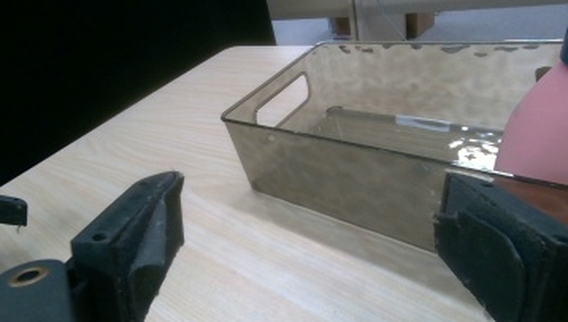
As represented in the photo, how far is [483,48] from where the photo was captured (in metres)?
0.28

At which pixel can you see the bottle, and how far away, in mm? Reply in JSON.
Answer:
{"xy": [564, 132], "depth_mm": 140}

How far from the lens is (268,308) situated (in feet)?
0.71

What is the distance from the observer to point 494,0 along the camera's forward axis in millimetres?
1343

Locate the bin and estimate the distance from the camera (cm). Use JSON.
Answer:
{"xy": [338, 167], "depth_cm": 21.8}

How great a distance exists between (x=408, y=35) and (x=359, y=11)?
24.86 inches

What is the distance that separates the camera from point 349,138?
1.109 feet

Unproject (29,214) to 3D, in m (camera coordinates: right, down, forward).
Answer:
(-0.282, 0.060, 0.372)

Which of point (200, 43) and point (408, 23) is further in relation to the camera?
point (408, 23)

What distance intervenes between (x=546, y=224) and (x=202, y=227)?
0.26m

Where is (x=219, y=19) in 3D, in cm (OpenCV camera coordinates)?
(-27.8, -60.9, 149.0)

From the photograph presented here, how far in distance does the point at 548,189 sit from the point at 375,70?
0.716ft

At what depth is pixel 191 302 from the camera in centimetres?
23.3

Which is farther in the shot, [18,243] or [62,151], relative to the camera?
[62,151]

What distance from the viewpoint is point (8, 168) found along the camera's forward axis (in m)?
0.82

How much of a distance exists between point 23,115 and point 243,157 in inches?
32.58

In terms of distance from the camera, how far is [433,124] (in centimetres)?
32.6

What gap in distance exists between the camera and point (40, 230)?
34.3 centimetres

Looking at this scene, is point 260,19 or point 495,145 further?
point 260,19
